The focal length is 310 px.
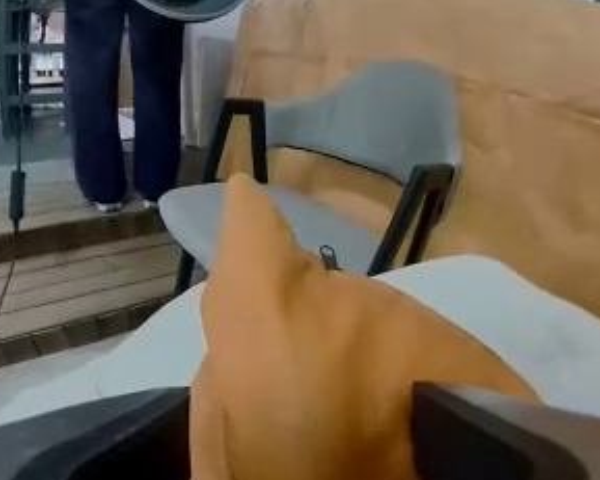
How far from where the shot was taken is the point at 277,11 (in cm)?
95.5

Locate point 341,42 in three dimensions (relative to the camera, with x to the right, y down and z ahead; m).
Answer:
(0.117, -0.563, 0.797)

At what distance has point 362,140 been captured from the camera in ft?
2.302

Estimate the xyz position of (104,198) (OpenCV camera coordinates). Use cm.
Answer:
(-64.9, -13.5, 94.3)

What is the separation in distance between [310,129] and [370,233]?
0.304 metres

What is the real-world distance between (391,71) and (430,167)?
15.69 inches

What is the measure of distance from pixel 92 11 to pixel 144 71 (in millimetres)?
231

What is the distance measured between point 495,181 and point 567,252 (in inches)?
8.14

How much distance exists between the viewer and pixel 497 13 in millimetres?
495

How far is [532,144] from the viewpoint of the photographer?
0.517 m

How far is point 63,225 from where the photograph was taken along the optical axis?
0.854 m

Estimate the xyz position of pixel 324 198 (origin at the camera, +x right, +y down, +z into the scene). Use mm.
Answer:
(77, -128, 958)

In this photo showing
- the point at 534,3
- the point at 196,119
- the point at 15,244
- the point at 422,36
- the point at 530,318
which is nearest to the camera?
the point at 530,318

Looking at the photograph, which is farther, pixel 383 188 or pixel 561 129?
pixel 383 188

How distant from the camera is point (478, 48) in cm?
54.5

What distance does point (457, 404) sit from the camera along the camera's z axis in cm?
6.7

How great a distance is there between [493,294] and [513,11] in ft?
1.964

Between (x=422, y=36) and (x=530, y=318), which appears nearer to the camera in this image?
(x=530, y=318)

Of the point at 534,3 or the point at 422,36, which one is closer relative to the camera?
the point at 534,3

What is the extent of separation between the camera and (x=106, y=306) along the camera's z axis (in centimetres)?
76.1

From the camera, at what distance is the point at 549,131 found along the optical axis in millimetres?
487

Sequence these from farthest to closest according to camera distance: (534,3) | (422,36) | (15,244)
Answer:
(15,244)
(422,36)
(534,3)

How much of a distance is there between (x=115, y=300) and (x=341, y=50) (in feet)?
3.091
